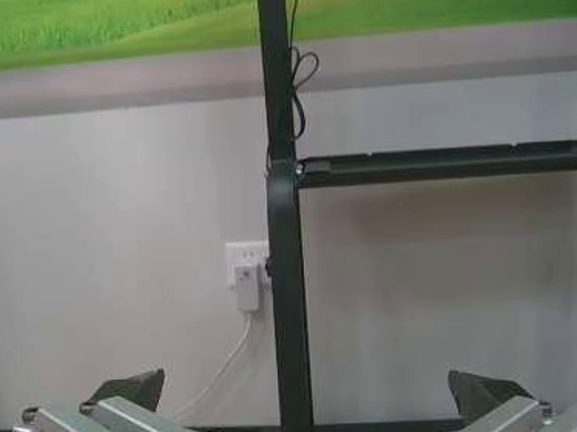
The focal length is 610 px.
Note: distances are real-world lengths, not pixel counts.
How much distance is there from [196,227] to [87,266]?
9.09 inches

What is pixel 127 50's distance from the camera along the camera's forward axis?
106.3cm

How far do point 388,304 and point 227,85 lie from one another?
489 millimetres

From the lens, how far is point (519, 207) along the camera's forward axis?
106.4cm

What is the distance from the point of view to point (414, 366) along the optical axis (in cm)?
113.3

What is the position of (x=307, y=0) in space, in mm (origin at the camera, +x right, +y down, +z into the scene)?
(32, -359, 1026)

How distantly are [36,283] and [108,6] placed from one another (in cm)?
53.6

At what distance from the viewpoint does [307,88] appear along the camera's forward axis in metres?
1.05

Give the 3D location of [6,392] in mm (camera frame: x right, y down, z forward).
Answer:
(-582, 366, 1218)

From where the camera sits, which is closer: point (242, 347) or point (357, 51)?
point (357, 51)

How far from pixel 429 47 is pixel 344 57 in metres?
0.14

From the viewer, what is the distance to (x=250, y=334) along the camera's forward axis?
114.7 cm

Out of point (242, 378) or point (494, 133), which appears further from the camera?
point (242, 378)

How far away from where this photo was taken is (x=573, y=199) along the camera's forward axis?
1.05 m

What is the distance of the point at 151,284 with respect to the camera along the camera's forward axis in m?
1.15

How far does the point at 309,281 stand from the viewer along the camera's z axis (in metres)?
1.12

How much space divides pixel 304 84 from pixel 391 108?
6.07 inches

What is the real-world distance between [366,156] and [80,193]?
538 millimetres

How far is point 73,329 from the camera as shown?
1177mm

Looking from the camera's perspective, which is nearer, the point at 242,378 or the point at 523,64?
the point at 523,64

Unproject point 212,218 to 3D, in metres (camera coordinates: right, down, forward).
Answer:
(-0.141, 0.006, 1.110)
